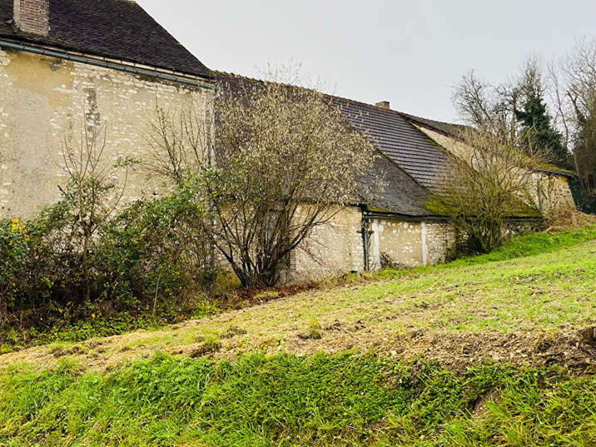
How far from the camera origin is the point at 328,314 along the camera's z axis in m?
9.24

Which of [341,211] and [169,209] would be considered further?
[341,211]

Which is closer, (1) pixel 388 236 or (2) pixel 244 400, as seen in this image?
(2) pixel 244 400

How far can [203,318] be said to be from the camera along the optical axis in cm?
1202

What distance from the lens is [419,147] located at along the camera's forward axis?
27.5m

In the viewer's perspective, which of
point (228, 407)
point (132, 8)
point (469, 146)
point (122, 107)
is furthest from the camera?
point (469, 146)

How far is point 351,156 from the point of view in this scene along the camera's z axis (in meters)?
16.7

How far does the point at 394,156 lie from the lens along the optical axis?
25122 mm

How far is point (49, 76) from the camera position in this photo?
46.9 ft

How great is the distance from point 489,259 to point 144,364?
1594cm

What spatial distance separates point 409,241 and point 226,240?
7482 millimetres

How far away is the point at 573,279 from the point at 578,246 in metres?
12.3

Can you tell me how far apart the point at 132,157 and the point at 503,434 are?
43.0 ft

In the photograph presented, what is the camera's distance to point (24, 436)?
234 inches

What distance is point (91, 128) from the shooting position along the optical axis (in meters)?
14.9

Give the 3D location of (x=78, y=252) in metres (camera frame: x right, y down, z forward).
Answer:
(-4.30, 0.58, 11.97)

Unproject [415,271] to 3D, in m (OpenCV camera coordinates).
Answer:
(3.47, 1.41, 18.89)

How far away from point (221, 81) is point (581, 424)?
18259 mm

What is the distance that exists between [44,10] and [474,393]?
14.0 m

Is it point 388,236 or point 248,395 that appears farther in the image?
point 388,236

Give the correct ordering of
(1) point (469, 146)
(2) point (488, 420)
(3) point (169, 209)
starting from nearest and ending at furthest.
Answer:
(2) point (488, 420), (3) point (169, 209), (1) point (469, 146)

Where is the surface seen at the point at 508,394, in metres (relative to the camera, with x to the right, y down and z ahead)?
(1.31, 1.07, 4.08)

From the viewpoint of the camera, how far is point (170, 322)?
12108 millimetres
